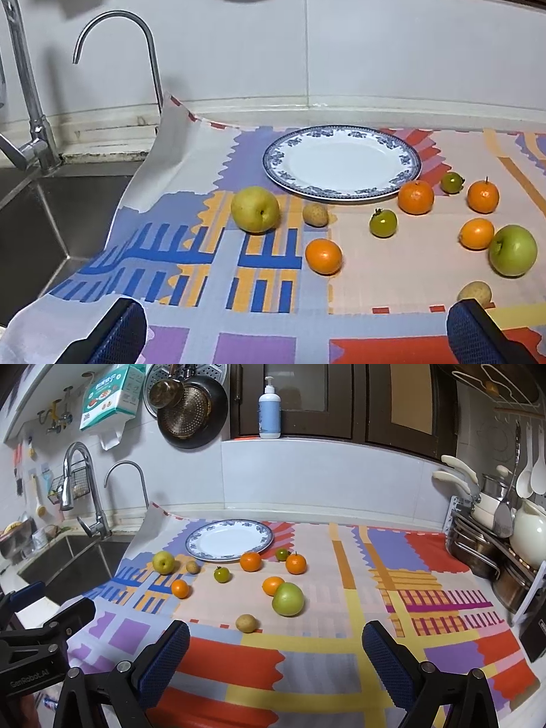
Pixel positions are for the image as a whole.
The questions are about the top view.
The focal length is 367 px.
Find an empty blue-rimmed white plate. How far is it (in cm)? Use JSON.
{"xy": [341, 142], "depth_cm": 55.8}
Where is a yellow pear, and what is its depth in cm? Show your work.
Position in the image: (255, 209)
Opposite edges: (245, 187), (265, 233)
Size in pixels = √((265 − 245)² + (233 − 187)²) = 50 px
True size ≈ 5.0 cm
Depth = focal length × true size / size in pixels = 367 × 5.0 / 50 = 36.7 cm
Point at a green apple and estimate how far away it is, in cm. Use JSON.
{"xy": [513, 250], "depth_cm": 28.6}
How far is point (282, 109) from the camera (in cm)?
58.7
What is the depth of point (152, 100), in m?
0.603
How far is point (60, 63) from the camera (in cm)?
56.4
